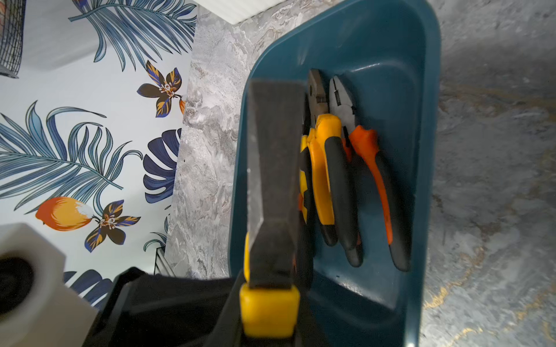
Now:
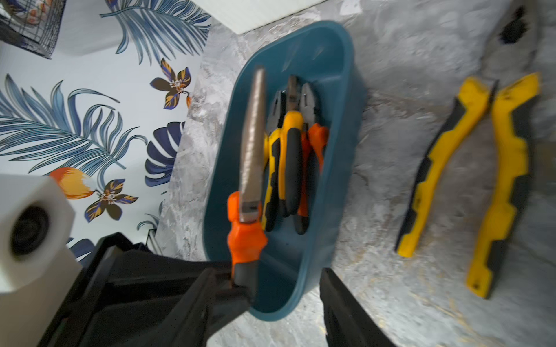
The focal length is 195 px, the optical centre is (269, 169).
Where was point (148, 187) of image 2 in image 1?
[149, 204]
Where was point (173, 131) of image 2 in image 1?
[169, 141]
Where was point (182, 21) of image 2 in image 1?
[163, 15]
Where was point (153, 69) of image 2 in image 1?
[139, 74]
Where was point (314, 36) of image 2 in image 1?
[357, 18]
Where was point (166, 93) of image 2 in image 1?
[156, 99]
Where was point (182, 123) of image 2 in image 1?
[177, 131]
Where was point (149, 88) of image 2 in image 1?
[137, 97]
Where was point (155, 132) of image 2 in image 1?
[149, 144]
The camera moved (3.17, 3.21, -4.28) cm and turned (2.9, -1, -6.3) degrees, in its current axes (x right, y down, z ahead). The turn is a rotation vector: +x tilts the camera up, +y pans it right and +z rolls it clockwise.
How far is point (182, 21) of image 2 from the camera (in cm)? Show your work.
Match in image 1: (163, 15)
Lens distortion: small, but non-square pixels can throw off triangulation
Depth by eye ≈ 57.8 cm
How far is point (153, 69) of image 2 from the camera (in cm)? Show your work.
Match in image 1: (139, 74)
Lens distortion: small, but non-square pixels can throw off triangulation
Depth by eye ≈ 55.0 cm
